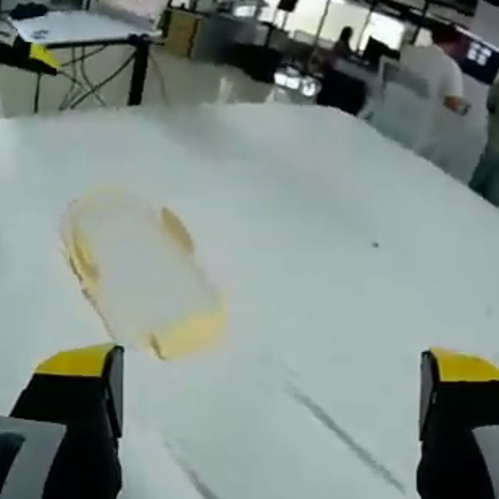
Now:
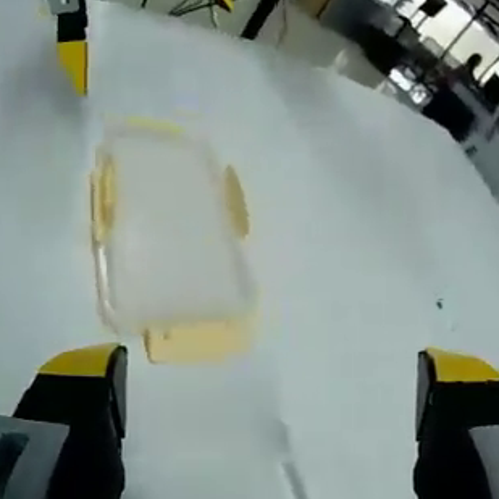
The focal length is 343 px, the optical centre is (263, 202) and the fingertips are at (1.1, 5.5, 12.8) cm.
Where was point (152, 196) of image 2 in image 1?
[115, 249]
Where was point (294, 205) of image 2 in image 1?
[227, 220]
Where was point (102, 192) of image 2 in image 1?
[81, 258]
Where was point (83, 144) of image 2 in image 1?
[44, 230]
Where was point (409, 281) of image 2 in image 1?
[352, 246]
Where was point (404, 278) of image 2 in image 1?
[346, 245]
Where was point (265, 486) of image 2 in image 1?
[290, 429]
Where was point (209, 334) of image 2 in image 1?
[197, 328]
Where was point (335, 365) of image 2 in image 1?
[311, 326]
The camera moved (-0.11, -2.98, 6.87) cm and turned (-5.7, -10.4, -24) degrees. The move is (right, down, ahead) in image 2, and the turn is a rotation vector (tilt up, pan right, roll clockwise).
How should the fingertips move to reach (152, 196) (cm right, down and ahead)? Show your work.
Same point in image 1: (115, 249)
Lens distortion: too large to triangulate
Estimated depth ≈ 25.2 cm
Right of the camera ≈ -8.5 cm
Down from the camera ≈ -0.5 cm
From the fingertips = (right, down, depth) - fingertips = (-8.5, -0.5, 25.2) - (1.1, 5.5, 12.8) = (-9.6, -6.0, 12.4) cm
If I closed now, would that point be between the fingertips? no
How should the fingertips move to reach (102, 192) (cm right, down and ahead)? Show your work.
Same point in image 1: (81, 258)
Lens distortion: too large to triangulate
Estimated depth ≈ 20.7 cm
Right of the camera ≈ -10.5 cm
Down from the camera ≈ -0.6 cm
From the fingertips = (right, down, depth) - fingertips = (-10.5, -0.6, 20.7) - (1.1, 5.5, 12.8) = (-11.6, -6.1, 7.9) cm
If I closed now, would that point be between the fingertips? no
